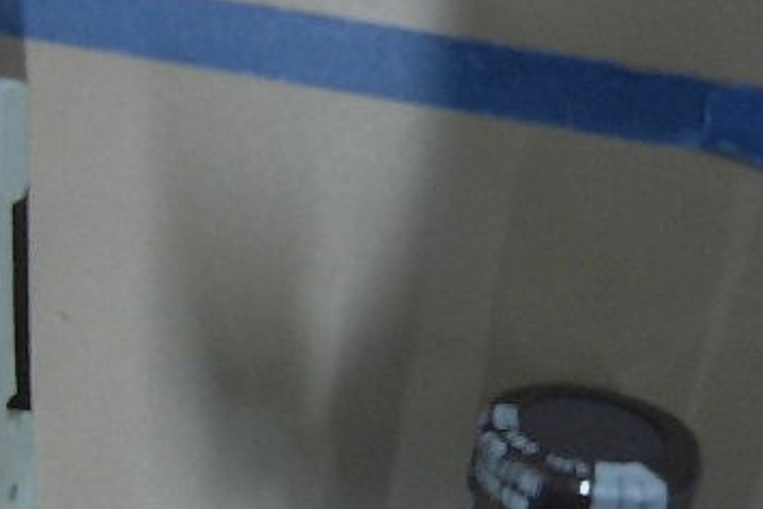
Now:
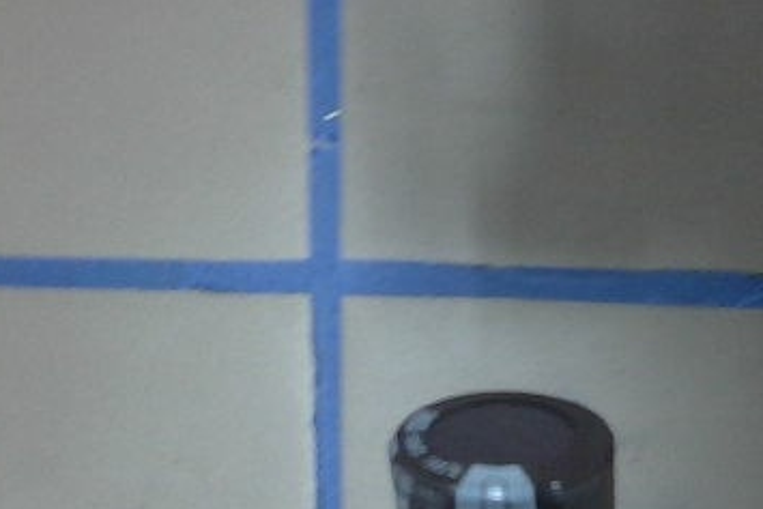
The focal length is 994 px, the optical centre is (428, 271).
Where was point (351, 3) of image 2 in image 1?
out of view
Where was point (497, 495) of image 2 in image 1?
moved
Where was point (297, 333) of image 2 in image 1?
out of view
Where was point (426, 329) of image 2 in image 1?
out of view
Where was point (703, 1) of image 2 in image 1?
out of view
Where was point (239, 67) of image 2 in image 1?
out of view
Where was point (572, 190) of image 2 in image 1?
out of view
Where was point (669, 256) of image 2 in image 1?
out of view
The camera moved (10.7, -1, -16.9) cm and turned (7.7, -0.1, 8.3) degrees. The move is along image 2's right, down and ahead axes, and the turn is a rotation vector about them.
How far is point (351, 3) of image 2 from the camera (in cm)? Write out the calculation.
In image 1: out of view, so can't triangulate
Depth by eye ≈ 28.2 cm
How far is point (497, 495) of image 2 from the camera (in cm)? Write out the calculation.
In image 1: it moved, so can't triangulate
Depth by eye ≈ 12.5 cm
